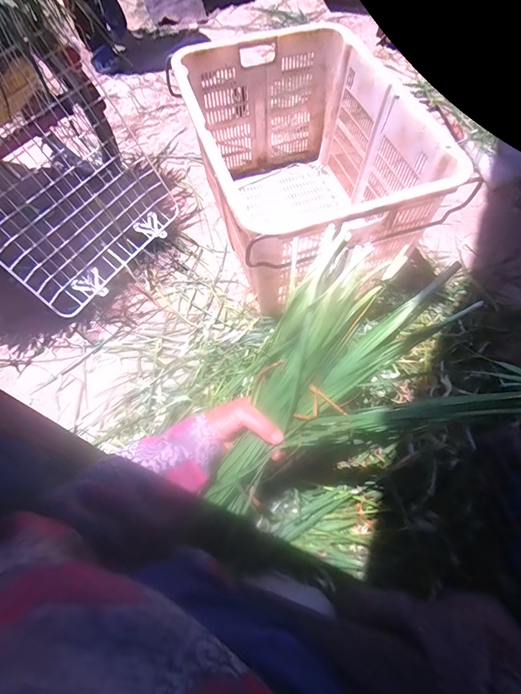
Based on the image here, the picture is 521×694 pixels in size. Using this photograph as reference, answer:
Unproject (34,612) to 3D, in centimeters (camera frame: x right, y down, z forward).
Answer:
(-11.0, 13.0, 18.5)

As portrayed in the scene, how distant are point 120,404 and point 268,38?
1062 millimetres

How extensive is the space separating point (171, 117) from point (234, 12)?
96.0 centimetres

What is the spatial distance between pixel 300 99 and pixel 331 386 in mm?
1136

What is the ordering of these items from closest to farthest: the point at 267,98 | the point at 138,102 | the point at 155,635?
the point at 155,635 → the point at 267,98 → the point at 138,102

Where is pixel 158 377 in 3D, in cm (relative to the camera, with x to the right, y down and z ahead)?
(-25.3, 7.5, 94.3)

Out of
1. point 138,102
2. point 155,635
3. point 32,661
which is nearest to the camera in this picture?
point 32,661

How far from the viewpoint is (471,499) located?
666mm

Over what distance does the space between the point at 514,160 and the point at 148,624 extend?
5.398 ft

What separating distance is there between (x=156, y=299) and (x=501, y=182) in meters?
1.18

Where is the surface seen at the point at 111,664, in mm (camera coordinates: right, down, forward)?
(-71, 151, 181)

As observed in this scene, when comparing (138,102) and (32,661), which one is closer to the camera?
(32,661)

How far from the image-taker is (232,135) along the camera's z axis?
1223 millimetres

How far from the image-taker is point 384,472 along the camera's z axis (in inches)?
23.96

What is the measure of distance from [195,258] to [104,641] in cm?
105.0

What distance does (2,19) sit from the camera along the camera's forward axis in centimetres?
70.9

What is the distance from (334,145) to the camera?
1257 millimetres

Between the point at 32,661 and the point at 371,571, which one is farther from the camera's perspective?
the point at 371,571

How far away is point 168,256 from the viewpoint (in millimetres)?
1146

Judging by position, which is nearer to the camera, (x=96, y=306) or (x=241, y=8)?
(x=96, y=306)

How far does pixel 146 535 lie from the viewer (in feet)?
1.28

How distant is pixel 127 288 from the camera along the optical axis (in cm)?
108.5

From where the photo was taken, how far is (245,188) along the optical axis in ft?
4.07
